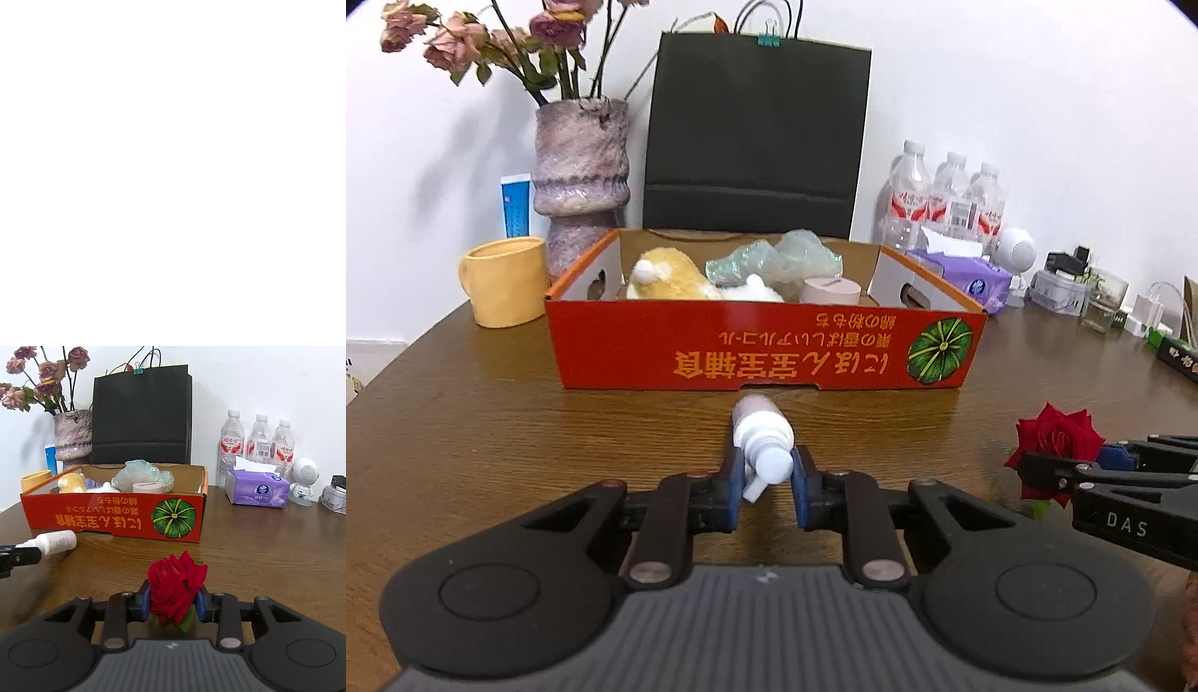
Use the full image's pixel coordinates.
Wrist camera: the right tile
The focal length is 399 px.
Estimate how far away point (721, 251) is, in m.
0.454
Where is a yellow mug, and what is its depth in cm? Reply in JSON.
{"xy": [503, 281], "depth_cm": 32.4}
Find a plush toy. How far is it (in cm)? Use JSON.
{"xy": [665, 277], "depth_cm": 29.0}
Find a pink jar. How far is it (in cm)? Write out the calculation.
Location: (831, 293)
Edge pixels: (801, 290), (860, 291)
Size in pixels = sqrt((860 - 801)^2 + (291 - 290)^2) = 59 px
True size: about 5.5 cm
Distance from the camera = focal length * true size / size in pixels = 399 * 5.5 / 59 = 37.2 cm
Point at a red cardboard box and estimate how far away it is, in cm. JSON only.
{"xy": [761, 349], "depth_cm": 26.8}
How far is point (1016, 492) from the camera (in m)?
0.206
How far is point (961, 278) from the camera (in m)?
0.463
